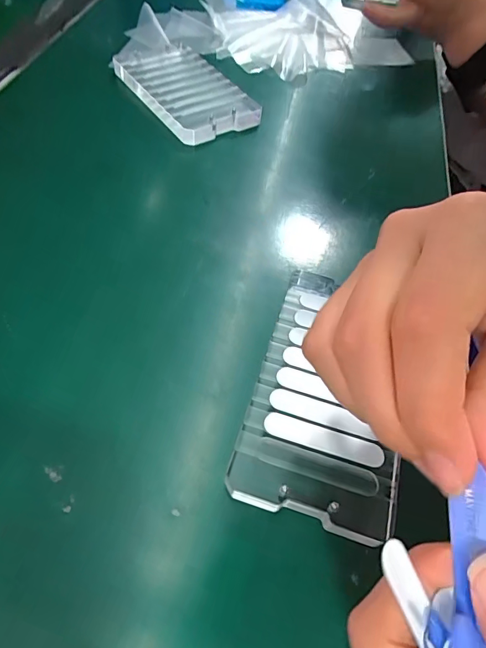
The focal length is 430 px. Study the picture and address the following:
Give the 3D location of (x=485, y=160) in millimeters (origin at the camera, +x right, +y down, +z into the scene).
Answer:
(282, -190, 501)

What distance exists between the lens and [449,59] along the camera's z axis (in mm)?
414

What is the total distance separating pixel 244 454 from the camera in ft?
0.590

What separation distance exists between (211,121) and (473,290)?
26.3 centimetres

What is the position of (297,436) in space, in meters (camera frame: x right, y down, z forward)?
(0.023, 0.048, 0.186)

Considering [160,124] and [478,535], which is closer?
[478,535]

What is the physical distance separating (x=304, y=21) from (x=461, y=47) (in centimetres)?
15.1

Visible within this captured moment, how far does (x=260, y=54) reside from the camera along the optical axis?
1.297 ft

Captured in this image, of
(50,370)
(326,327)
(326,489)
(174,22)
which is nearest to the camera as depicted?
(326,327)

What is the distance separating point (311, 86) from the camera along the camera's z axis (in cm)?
38.5

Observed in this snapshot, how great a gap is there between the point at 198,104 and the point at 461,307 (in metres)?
0.290

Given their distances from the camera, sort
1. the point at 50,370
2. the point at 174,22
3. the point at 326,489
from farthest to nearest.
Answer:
the point at 174,22 > the point at 50,370 > the point at 326,489

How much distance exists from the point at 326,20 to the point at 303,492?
456mm

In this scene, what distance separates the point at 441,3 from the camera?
357 millimetres

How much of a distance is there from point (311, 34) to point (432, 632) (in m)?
0.482

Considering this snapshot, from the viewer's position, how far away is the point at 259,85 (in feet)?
1.241

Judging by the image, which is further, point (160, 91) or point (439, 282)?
point (160, 91)

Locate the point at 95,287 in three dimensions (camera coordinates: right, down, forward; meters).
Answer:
(-0.108, -0.027, 0.316)

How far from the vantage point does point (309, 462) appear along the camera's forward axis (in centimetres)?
17.9

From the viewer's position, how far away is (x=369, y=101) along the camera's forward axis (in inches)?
14.48

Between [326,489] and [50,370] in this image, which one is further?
[50,370]

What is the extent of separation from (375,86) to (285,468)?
0.349m

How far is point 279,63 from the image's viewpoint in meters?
0.398
